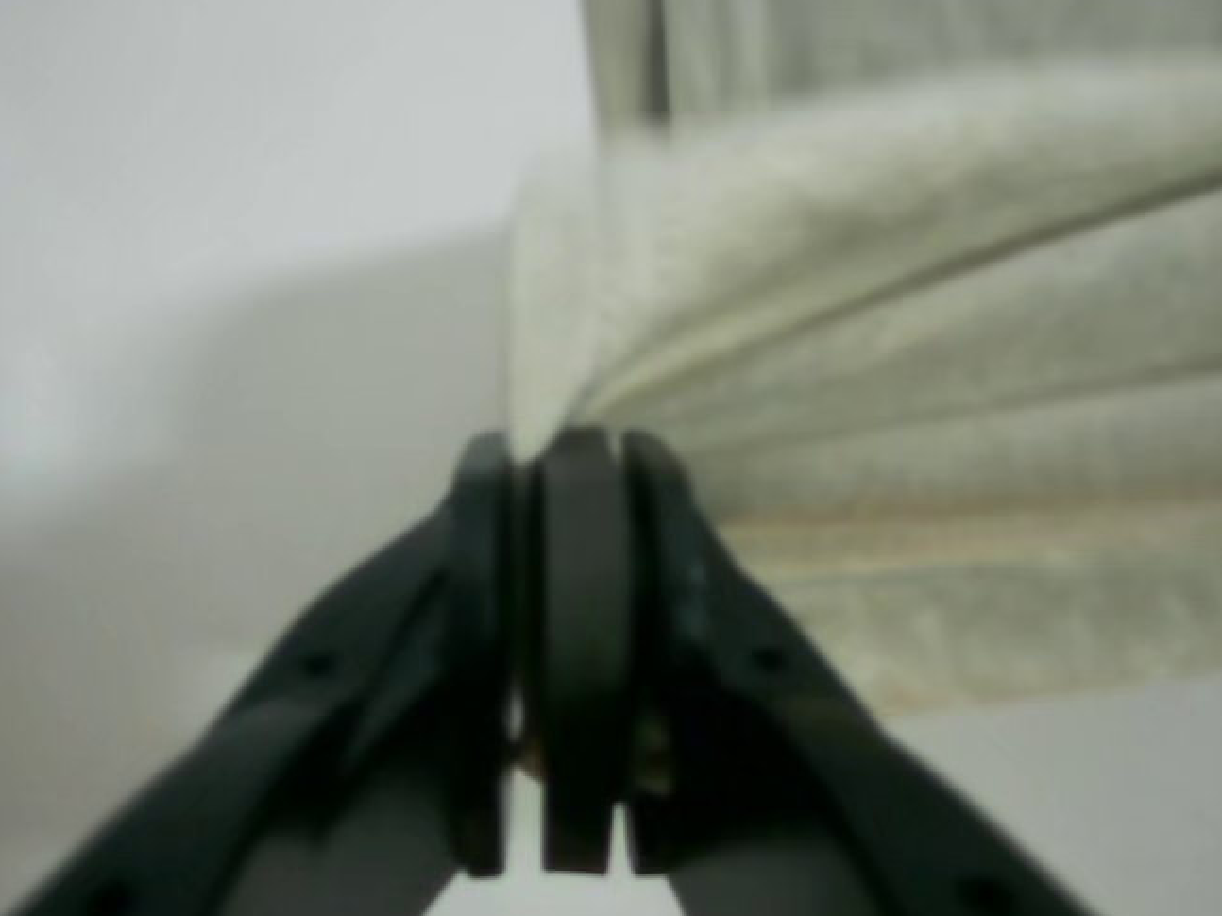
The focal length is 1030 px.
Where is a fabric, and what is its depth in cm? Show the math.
Pixel: (1173, 363)
Opposite edges: (1118, 15), (1152, 679)
Size in the image = sqrt((1152 - 1118)^2 + (679 - 15)^2) = 665 px
Real size ≈ 9.4 cm
Distance = focal length * real size / size in the image = 1030 * 9.4 / 665 = 14.6 cm
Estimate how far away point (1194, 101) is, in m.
0.135
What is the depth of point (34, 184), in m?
0.250
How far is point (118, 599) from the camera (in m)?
0.253
